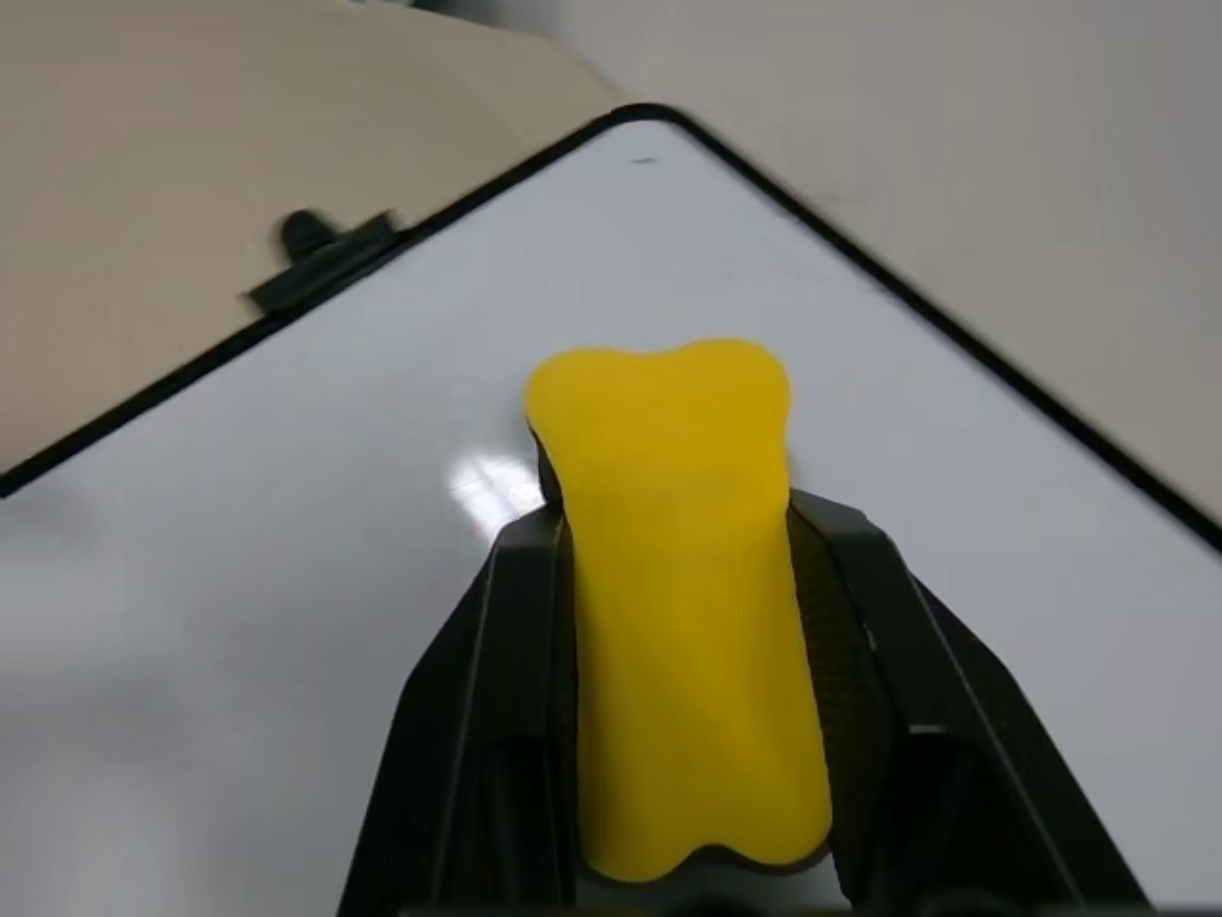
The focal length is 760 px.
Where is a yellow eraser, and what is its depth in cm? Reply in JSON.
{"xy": [669, 478], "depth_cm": 9.8}
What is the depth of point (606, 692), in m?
0.086
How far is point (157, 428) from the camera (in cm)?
11.5
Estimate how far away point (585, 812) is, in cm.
8.3
